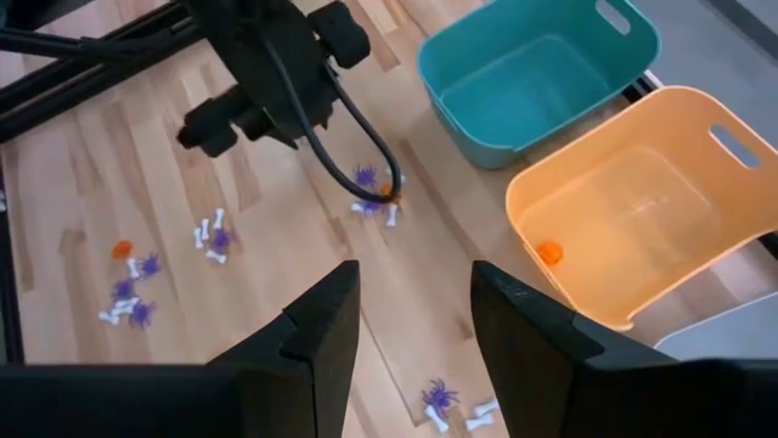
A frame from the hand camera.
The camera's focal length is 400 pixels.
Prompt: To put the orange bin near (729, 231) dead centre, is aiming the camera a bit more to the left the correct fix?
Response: no

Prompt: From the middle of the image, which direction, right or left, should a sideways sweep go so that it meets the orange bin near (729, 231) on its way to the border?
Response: right

